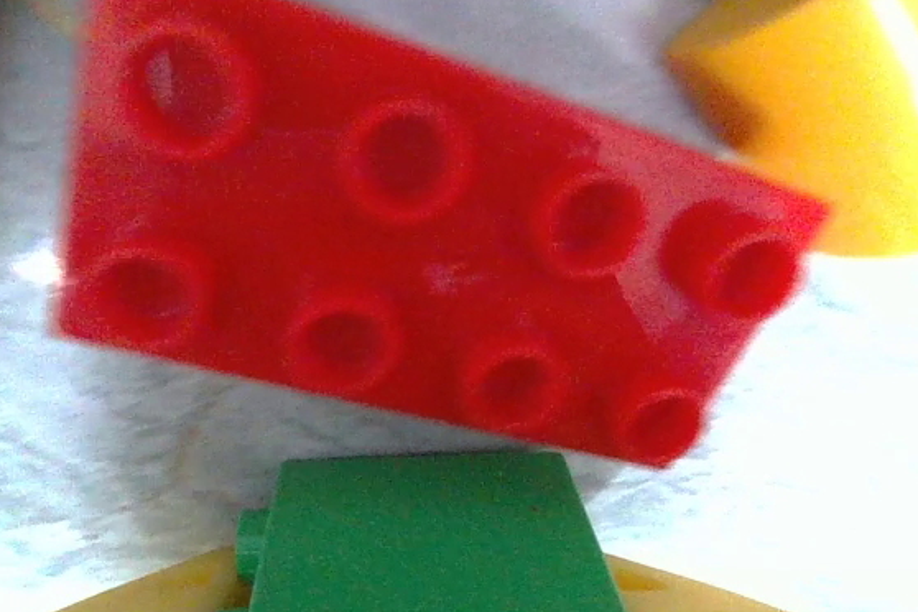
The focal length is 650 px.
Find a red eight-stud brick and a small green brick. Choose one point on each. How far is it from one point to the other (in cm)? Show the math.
Red eight-stud brick: pixel (420, 272), depth ≈ 5.6 cm
Small green brick: pixel (428, 583), depth ≈ 6.8 cm
Gap across the image ≈ 3.1 cm
Depth gap = 6.8 - 5.6 = 1.2 cm
Total distance = √(gap across the image² + depth gap²) = √(3.1² + 1.2²) = 3.3 cm
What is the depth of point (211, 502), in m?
0.089
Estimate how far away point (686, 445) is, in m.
0.065
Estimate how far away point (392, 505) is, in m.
0.078
